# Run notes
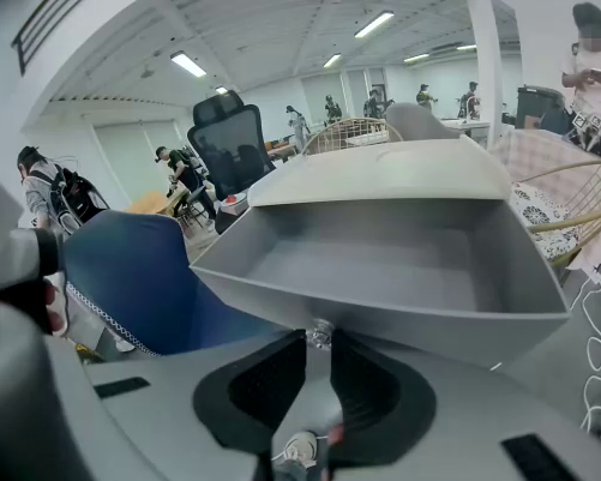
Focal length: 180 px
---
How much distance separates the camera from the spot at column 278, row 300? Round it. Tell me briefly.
0.11 m.
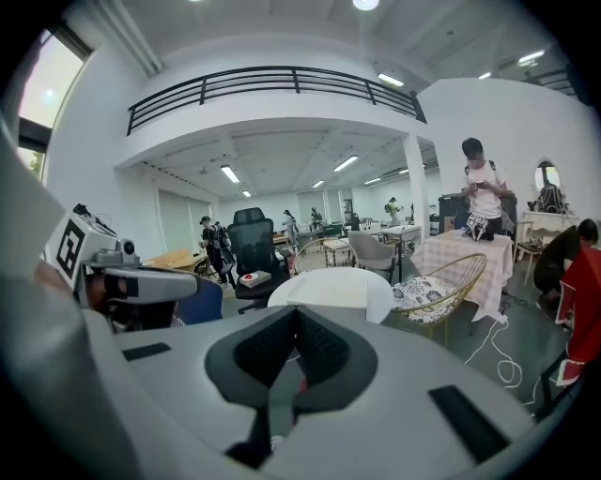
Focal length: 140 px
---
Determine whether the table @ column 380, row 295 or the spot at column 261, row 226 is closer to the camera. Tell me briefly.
The table @ column 380, row 295.
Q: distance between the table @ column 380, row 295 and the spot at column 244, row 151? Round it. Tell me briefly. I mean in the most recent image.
Just about 3.52 m.
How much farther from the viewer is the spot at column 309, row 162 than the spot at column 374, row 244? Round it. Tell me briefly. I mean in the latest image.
Something like 2.75 m.
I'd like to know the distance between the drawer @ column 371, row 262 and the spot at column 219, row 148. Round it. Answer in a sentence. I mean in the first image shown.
The distance is about 1.37 m.
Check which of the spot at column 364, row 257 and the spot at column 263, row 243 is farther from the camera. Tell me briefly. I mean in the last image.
Looks like the spot at column 263, row 243.
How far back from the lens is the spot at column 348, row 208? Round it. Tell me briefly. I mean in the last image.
5.70 m or so.
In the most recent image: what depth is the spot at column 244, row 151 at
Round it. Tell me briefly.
Roughly 2.77 m from the viewpoint.
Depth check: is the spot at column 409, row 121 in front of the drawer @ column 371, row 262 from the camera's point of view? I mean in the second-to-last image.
no
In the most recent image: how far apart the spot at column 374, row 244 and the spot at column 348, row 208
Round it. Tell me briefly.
About 4.96 m, straight-line.
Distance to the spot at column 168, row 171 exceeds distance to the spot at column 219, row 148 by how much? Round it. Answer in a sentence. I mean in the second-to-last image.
It's 3.01 m farther away.
